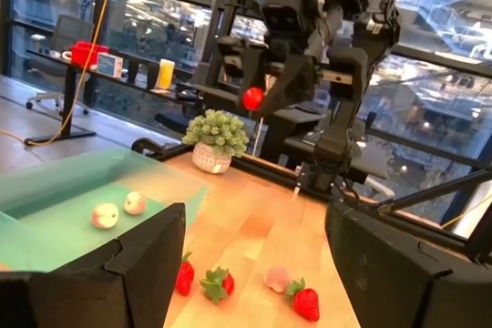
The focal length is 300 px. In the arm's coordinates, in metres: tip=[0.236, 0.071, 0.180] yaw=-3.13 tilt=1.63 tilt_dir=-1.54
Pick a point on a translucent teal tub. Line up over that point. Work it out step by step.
Translucent teal tub: at (26, 206)
Going straight down, the gripper lands: below the picture
Gap right in the picture ≈ -0.227 m
Gap up in the picture ≈ 0.245 m
Picture right, in the arm's axes = (cos(yaw), sin(yaw)) = (cos(-3.13), sin(-3.13)) = (-1.000, -0.012)
Picture up, in the arm's axes = (-sin(yaw), cos(yaw)) = (0.012, -1.000)
Move = gap right * picture right + gap up * picture up = -0.227 * (-1.000, -0.012) + 0.245 * (0.012, -1.000) = (0.230, -0.242) m
Target = tip + move = (0.236, 0.071) + (0.230, -0.242) = (0.466, -0.171) m
Length of the move = sqrt(0.230^2 + (-0.242)^2) = 0.334 m
Lined up already (within 0.02 m)? 0.334 >= 0.02, so no
